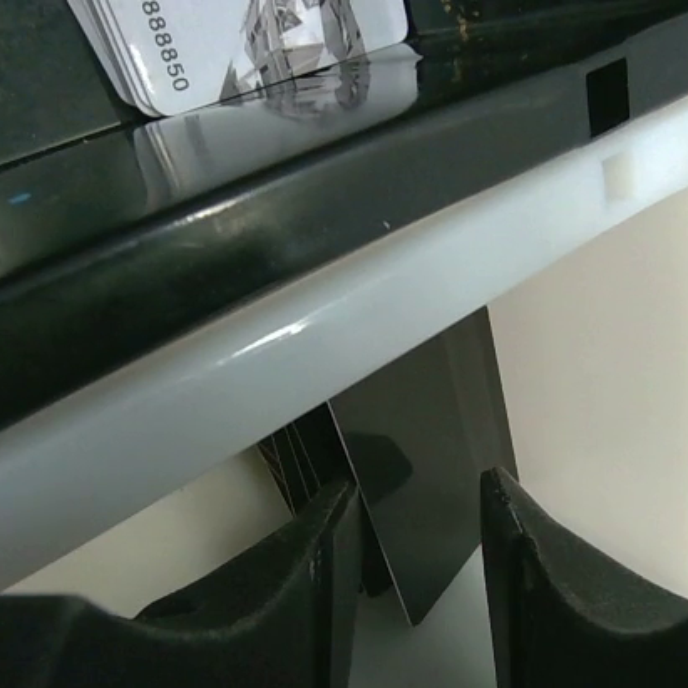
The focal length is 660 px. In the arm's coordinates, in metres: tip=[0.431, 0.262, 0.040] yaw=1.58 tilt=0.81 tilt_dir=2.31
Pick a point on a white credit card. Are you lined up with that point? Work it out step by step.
White credit card: pixel (174, 57)
Going straight down, the gripper lands at: (408, 472)
Gap right in the picture ≈ -0.038 m
Gap up in the picture ≈ 0.084 m
Picture right, in the arm's axes = (cos(yaw), sin(yaw)) = (cos(1.58), sin(1.58)) = (-0.009, 1.000)
Picture up, in the arm's axes = (-sin(yaw), cos(yaw)) = (-1.000, -0.009)
Move = gap right · picture right + gap up · picture up = -0.038 · (-0.009, 1.000) + 0.084 · (-1.000, -0.009) = (-0.084, -0.039) m
Target = tip + move = (0.431, 0.262) + (-0.084, -0.039) = (0.347, 0.223) m
Distance to move = √((-0.084)² + (-0.039)²) = 0.093 m
Lined up (within 0.02 m)? 0.093 ≥ 0.02, so no
